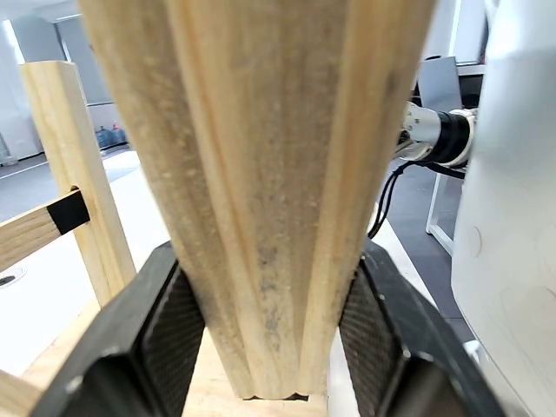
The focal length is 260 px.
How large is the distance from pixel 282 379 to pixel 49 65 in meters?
0.225

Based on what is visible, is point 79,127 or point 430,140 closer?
point 79,127

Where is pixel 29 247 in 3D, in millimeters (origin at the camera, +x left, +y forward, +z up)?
(161, 170, -16)

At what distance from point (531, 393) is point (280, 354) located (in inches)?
6.08

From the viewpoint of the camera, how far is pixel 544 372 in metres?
0.129

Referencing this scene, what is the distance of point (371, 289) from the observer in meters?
0.060

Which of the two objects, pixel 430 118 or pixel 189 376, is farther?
pixel 430 118

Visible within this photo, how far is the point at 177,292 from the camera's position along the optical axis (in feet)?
0.209

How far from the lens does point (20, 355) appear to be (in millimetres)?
249

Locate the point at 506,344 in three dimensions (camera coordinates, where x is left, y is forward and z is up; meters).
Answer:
(-0.137, 0.158, -0.073)

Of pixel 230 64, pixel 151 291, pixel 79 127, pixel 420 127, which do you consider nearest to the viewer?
pixel 230 64

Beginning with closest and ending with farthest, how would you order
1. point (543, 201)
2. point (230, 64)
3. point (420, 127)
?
point (230, 64), point (543, 201), point (420, 127)

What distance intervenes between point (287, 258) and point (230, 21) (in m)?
0.044

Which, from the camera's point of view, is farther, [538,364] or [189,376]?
[538,364]

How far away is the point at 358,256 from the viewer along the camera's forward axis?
0.206 feet

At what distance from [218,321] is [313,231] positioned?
4.1 cm

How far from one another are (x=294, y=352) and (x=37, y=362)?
28.7cm

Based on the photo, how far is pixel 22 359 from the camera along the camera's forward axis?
245 mm

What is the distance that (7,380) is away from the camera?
0.456 feet

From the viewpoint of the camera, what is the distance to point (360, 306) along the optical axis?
0.212 ft

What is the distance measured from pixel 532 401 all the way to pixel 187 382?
0.605ft

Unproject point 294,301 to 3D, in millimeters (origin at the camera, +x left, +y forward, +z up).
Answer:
(-4, 69, -21)

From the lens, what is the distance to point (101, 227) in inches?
8.51
